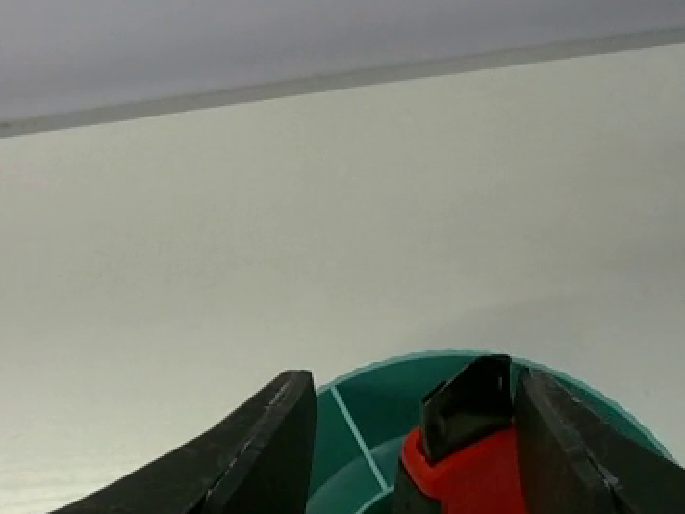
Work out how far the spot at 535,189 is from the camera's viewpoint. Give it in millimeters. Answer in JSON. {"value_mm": 359}
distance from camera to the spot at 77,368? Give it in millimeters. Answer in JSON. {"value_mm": 355}
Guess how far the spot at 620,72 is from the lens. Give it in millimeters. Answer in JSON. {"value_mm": 385}
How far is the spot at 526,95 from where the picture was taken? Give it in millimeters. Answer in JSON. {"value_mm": 387}
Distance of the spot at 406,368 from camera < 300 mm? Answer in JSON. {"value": true}
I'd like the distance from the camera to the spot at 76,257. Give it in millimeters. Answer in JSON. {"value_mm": 386}
